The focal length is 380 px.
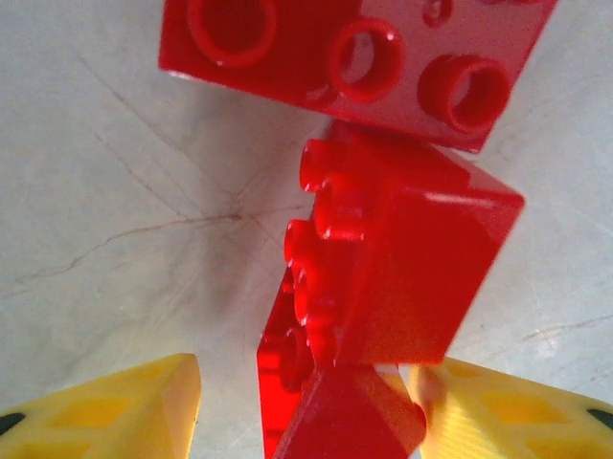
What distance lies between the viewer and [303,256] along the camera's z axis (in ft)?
0.205

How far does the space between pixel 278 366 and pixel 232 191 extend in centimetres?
4.0

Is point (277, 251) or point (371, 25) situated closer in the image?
point (371, 25)

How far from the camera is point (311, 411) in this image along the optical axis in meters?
0.065

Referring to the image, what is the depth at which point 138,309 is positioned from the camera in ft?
0.281

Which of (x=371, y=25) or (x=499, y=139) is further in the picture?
(x=499, y=139)

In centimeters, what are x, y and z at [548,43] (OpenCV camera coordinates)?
(4.6, -3.5, 7.0)

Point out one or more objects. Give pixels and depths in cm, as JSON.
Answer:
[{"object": "red brick", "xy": [402, 277], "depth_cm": 5.2}]

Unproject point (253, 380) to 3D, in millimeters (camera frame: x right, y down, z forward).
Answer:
(-13, 41, 103)

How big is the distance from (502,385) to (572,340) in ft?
0.217

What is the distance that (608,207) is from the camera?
9.2 centimetres

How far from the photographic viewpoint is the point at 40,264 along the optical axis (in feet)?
0.251

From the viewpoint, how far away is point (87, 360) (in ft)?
0.299

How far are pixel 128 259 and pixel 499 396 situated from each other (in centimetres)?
7.8

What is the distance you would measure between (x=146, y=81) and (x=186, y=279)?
0.042 metres

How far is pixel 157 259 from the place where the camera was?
3.15 inches

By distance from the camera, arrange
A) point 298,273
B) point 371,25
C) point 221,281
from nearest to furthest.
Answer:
point 371,25
point 298,273
point 221,281

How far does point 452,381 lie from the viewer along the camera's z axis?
7.4 centimetres
